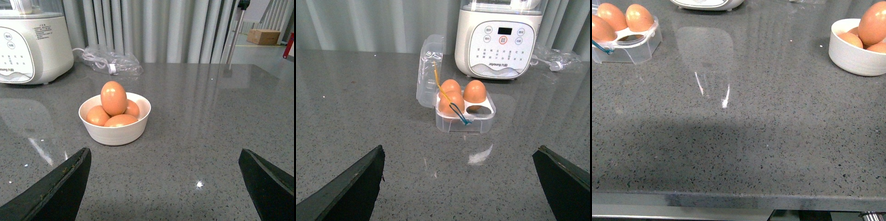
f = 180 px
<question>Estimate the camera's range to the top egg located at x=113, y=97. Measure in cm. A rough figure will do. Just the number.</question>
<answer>29</answer>
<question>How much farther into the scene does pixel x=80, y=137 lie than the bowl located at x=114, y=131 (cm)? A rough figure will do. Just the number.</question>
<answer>5</answer>
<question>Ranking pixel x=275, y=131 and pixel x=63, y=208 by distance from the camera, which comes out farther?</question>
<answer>pixel x=275, y=131</answer>
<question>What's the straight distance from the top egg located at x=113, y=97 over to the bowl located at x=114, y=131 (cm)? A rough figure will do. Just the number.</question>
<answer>6</answer>
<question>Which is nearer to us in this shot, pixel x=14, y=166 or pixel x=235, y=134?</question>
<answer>pixel x=14, y=166</answer>
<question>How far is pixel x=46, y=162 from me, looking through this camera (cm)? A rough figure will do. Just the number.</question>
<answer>26</answer>
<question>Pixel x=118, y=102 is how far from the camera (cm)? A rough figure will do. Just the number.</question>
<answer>29</answer>
